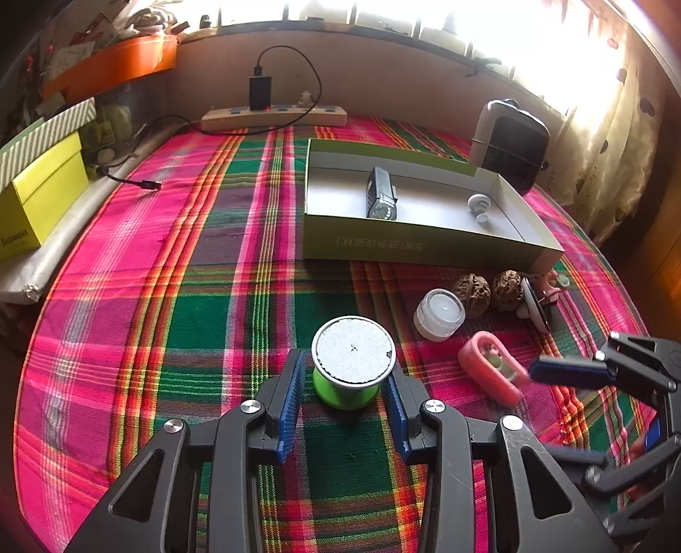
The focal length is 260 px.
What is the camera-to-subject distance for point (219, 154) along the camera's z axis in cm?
27.6

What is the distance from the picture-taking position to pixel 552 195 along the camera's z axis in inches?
23.18

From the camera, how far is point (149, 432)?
89 millimetres

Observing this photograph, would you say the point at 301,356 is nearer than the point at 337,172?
Yes

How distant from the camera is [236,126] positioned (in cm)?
35.6

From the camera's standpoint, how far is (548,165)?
1.853 ft

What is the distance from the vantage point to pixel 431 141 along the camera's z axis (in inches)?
16.97

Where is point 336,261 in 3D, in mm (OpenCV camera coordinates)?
(-3, -19, 175)

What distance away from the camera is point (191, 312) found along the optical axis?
0.448 feet

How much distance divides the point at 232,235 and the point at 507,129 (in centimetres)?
35.9

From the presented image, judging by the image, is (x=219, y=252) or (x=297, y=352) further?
(x=219, y=252)

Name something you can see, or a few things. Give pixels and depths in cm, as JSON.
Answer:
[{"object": "green foil-topped spool", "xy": [351, 362], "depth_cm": 9.8}]

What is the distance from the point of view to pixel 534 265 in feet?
0.625

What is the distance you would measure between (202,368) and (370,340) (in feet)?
0.282

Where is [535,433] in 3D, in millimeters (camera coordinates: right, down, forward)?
(119, 87, 108)

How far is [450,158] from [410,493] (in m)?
0.454

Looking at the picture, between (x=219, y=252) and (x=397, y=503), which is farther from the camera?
(x=219, y=252)

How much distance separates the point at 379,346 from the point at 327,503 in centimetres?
7.5
